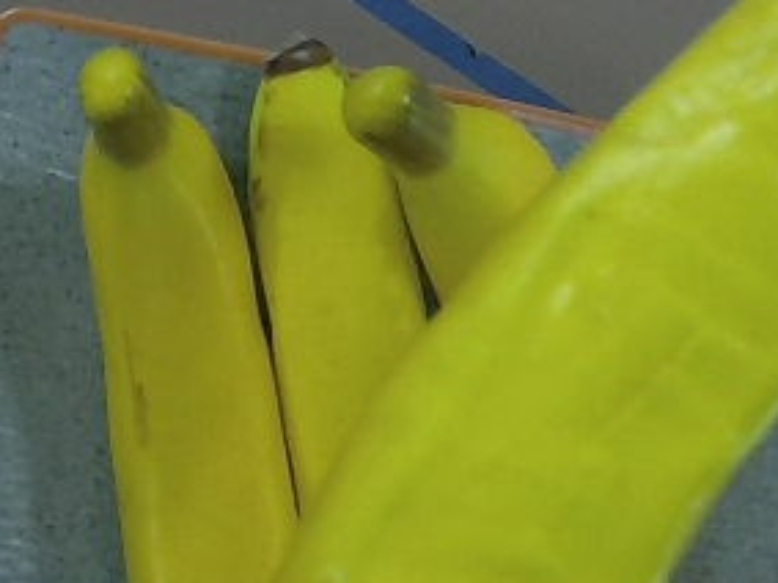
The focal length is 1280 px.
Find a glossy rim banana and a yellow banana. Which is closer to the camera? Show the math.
Glossy rim banana: at (520, 488), depth: about 14.9 cm
Yellow banana: at (202, 482), depth: about 25.0 cm
Comparison: 14.9 < 25.0
Closer to the camera: glossy rim banana
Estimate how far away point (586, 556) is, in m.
0.15
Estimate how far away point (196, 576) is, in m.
0.24
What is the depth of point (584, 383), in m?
0.15
